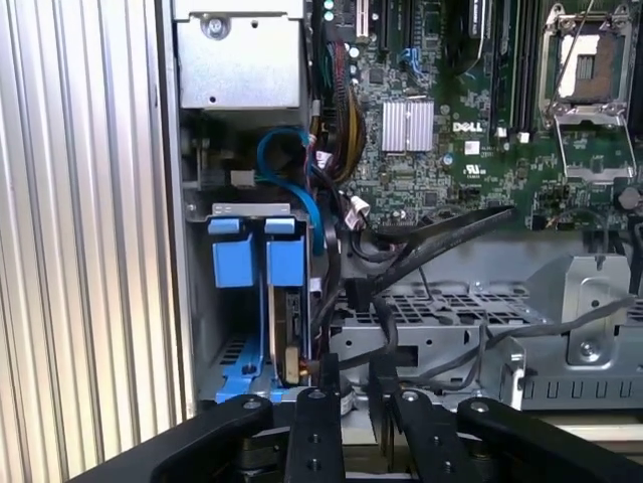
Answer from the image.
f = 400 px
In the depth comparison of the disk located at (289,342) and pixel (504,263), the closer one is the disk located at (289,342).
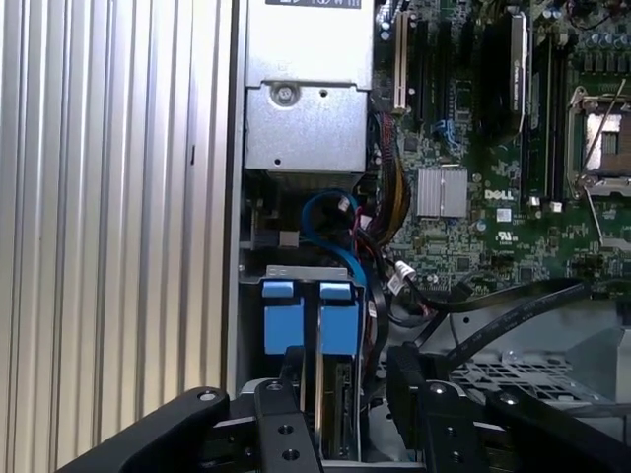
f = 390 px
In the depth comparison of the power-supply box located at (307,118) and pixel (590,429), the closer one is pixel (590,429).
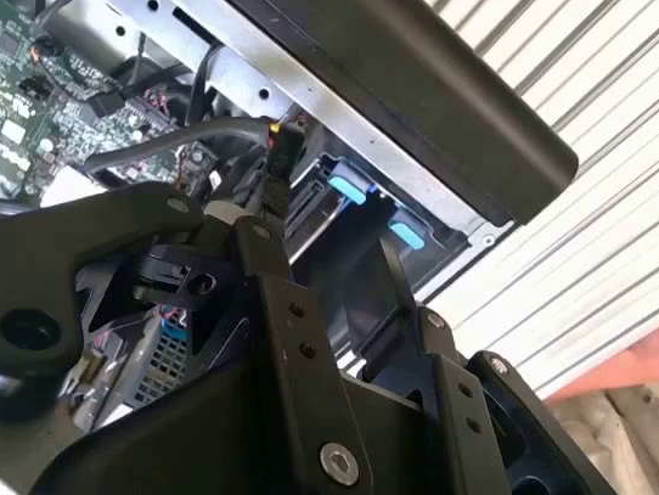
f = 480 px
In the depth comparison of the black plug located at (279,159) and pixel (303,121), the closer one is the black plug located at (279,159).
